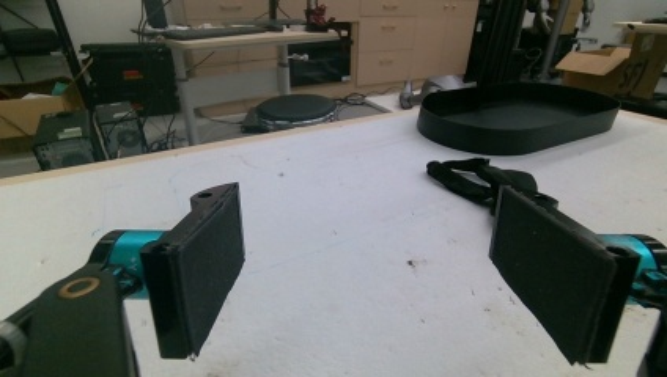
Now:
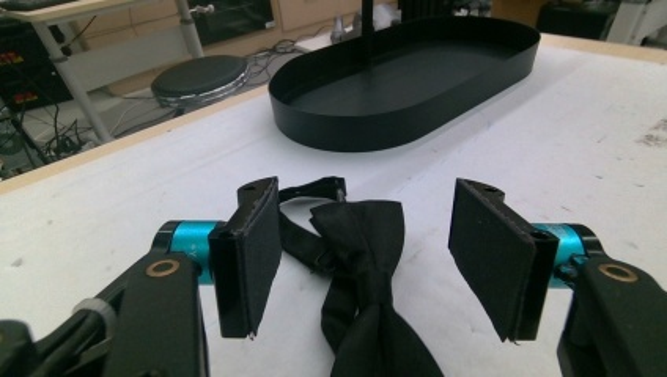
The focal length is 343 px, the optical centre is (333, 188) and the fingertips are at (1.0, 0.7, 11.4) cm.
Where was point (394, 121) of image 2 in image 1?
[513, 137]
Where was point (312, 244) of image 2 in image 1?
[481, 190]
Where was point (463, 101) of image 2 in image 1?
[559, 136]
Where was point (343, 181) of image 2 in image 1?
[486, 162]
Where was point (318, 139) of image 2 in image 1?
[456, 142]
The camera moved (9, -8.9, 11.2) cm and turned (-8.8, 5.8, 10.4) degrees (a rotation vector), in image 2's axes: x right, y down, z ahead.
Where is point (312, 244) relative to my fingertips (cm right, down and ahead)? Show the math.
Same point in image 1: (481, 190)
Lens distortion: small
Without the rotation = (481, 190) rotated by (8.8, -5.8, -10.4) degrees = (437, 115)
Disparity in y = 115 - 244 = -129 px
Pixels from centre = 115 - 188 = -73 px
Depth = (focal length * move down - pixels from centre * move ahead) / disparity = (343 * (-8.9) - (-73) * 11.2) / (-129) = (-3052.7 - (-817.6)) / (-129) = -2235.1 / (-129) = 17.3 cm
Right of the camera = (x - centre x) * depth / focal length = (312 - 333) * 17.3 / 343 = -1.1 cm
Down from the camera = (y - centre y) * depth / focal length = (244 - 188) * 17.3 / 343 = 2.8 cm
From the fingertips = (right, down, depth) - fingertips = (-1.1, 2.8, 17.3) - (1.0, 0.7, 11.4) = (-2.1, 2.1, 5.9) cm
If I closed now, would that point be between the fingertips? no
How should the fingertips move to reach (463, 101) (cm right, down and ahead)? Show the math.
Same point in image 1: (559, 136)
Lens distortion: small
Without the rotation = (559, 136) rotated by (8.8, -5.8, -10.4) degrees = (503, 48)
Disparity in y = 48 - 101 = -53 px
Pixels from centre = 48 - 188 = -140 px
Depth = (focal length * move down - pixels from centre * move ahead) / disparity = (343 * (-8.9) - (-140) * 11.2) / (-53) = (-3052.7 - (-1568)) / (-53) = -1484.7 / (-53) = 28.0 cm
Right of the camera = (x - centre x) * depth / focal length = (463 - 333) * 28.0 / 343 = 10.6 cm
Down from the camera = (y - centre y) * depth / focal length = (101 - 188) * 28.0 / 343 = -7.1 cm
From the fingertips = (right, down, depth) - fingertips = (10.6, -7.1, 28.0) - (1.0, 0.7, 11.4) = (9.6, -7.8, 16.6) cm
If I closed now, would that point be between the fingertips? no
